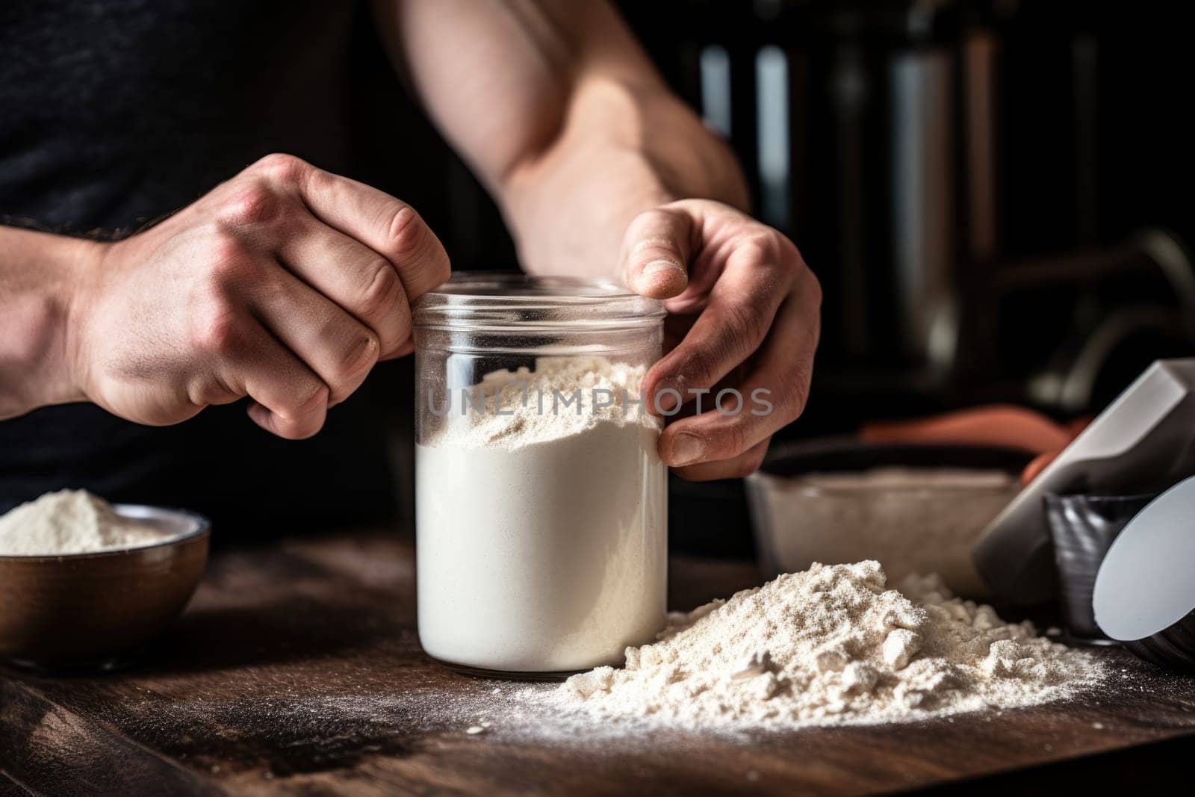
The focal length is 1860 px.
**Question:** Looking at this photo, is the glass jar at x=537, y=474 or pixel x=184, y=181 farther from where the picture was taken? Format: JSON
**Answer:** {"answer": "pixel x=184, y=181"}

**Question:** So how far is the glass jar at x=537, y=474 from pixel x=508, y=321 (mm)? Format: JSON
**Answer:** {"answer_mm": 50}

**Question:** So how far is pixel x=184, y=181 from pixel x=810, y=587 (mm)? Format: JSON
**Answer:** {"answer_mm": 364}

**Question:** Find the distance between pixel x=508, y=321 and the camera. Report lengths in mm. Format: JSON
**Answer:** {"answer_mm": 595}

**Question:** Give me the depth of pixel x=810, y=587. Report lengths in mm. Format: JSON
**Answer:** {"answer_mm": 596}

